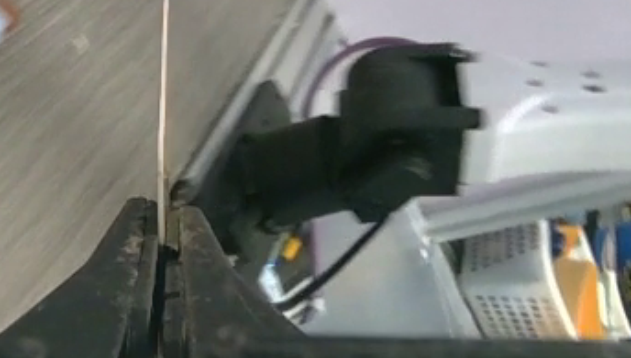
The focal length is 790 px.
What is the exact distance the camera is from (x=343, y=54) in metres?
0.781

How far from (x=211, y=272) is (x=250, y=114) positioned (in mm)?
452

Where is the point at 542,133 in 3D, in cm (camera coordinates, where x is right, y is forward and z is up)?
(11.7, 44.8, 2.5)

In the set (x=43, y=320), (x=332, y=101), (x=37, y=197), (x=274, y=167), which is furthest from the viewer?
(x=332, y=101)

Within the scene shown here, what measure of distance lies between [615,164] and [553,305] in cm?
42.5

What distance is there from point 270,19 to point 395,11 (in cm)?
17.4

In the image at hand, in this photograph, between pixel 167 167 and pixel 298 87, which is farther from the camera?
pixel 298 87

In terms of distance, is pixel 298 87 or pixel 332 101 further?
pixel 332 101

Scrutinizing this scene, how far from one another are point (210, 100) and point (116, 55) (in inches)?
3.95

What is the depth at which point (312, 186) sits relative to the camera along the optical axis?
488 millimetres

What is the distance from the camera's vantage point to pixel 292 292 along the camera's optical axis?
55.7cm

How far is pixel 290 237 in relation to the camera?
0.578 metres

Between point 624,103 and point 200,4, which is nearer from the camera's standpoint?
point 624,103

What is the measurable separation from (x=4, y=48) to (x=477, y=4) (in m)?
0.518

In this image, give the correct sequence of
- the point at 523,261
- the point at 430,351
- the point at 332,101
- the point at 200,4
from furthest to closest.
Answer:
the point at 523,261
the point at 332,101
the point at 200,4
the point at 430,351

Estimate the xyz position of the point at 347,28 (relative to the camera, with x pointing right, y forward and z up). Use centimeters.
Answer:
(2.9, 79.8, 15.0)

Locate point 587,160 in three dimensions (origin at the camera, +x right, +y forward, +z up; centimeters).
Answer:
(14.4, 46.3, 1.1)

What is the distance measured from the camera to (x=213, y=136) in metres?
0.512

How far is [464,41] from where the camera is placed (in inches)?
30.92

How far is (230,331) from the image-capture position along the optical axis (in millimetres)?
85

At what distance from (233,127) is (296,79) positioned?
0.473 ft

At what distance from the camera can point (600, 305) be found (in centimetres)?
104.3

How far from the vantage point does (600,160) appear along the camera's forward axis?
46.3 centimetres
